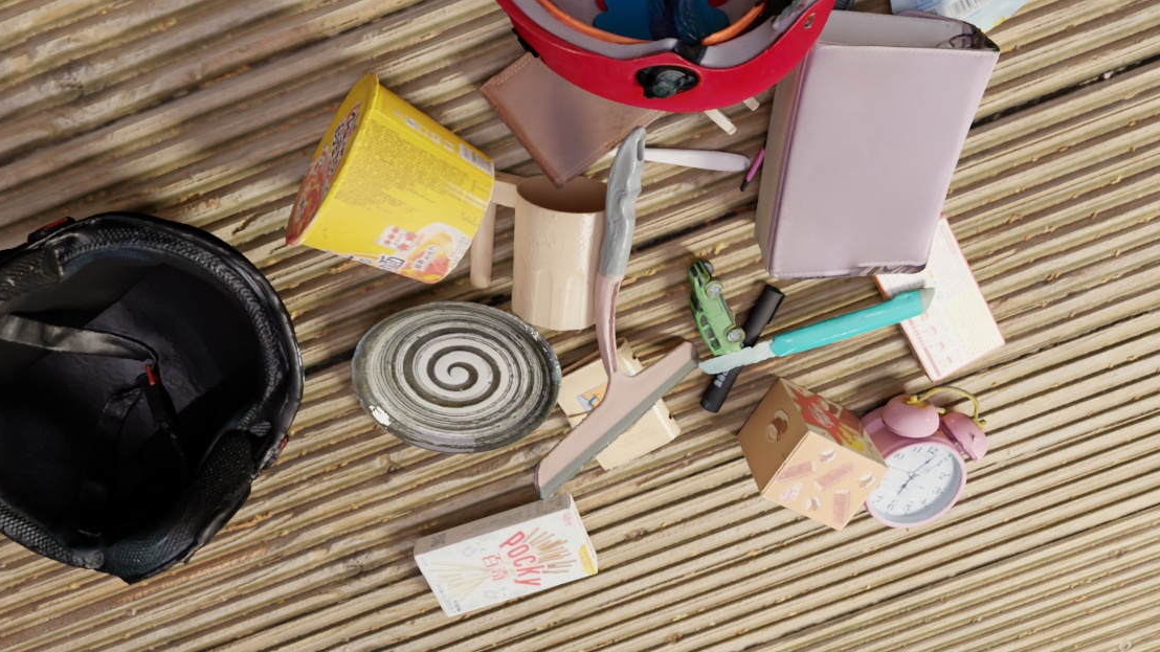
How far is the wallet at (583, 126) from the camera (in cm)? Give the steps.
Opposite edges: (526, 52), (605, 155)
True size ≈ 9.9 cm
Apparent size = √((605 - 526)² + (155 - 52)²) = 130 px
Focal length ≈ 960 px
Distance from the camera = focal length × true size / apparent size = 960 × 9.9 / 130 = 73.1 cm
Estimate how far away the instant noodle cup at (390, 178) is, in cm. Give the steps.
Opposite edges: (374, 74), (295, 246)
True size ≈ 14.1 cm
Apparent size = √((374 - 295)² + (246 - 74)²) = 189 px
Distance from the camera = focal length × true size / apparent size = 960 × 14.1 / 189 = 71.6 cm
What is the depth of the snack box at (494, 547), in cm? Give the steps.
Opposite edges: (425, 580), (586, 531)
True size ≈ 16.0 cm
Apparent size = √((586 - 425)² + (580 - 531)²) = 168 px
Distance from the camera = focal length × true size / apparent size = 960 × 16.0 / 168 = 91.4 cm
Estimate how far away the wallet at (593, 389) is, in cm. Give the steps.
Opposite edges: (587, 363), (642, 456)
True size ≈ 9.9 cm
Apparent size = √((642 - 587)² + (456 - 363)²) = 108 px
Distance from the camera = focal length × true size / apparent size = 960 × 9.9 / 108 = 88.0 cm
